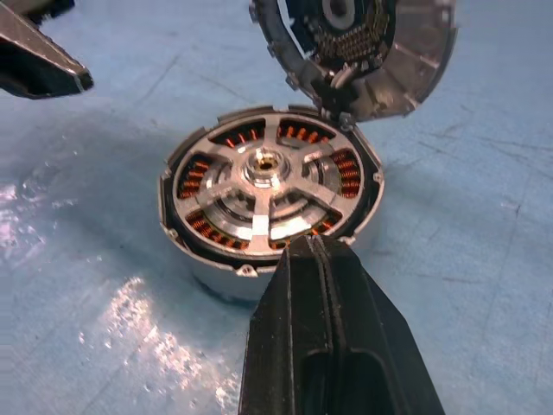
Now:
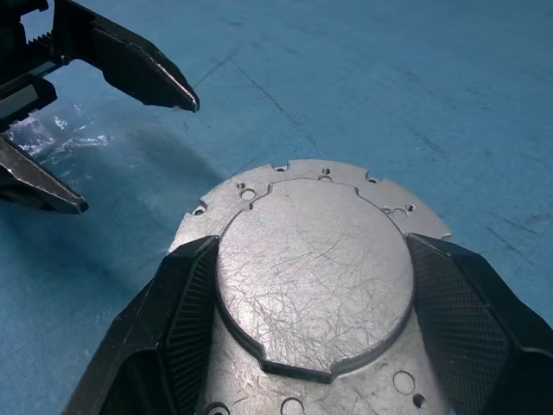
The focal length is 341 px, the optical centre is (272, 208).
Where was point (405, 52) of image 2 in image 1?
hidden
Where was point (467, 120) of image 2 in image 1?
hidden
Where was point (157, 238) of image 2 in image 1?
[155, 210]
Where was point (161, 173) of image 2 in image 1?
[142, 162]
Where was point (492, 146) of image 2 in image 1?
hidden
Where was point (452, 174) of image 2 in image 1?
hidden
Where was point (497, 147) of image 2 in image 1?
hidden
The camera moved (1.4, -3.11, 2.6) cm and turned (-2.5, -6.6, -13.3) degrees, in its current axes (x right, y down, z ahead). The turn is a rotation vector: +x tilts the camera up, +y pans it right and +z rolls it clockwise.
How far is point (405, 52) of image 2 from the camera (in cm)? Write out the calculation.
Same point in image 1: hidden, so can't triangulate
Depth by eye ≈ 23.5 cm
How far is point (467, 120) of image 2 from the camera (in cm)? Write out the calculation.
Same point in image 1: hidden, so can't triangulate
Depth by eye ≈ 19.1 cm
